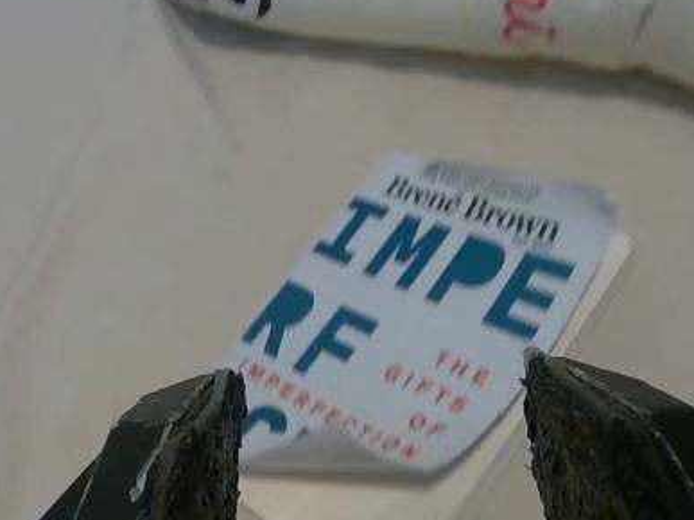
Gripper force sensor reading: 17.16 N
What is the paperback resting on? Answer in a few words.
A pale, cream-coloured surface

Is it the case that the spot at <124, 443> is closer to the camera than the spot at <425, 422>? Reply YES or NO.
YES

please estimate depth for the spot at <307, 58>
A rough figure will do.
The distance from the camera to the spot at <307, 58> is 19 in.

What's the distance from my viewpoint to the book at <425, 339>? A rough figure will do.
The camera sees the book at <425, 339> at a depth of 13 in.

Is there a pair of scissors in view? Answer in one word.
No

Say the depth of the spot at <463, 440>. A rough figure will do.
By my estimate, the spot at <463, 440> is 12 in from the camera.

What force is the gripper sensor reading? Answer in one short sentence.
The gripper force sensor reads 17.16 N.

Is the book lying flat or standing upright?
Lying flat

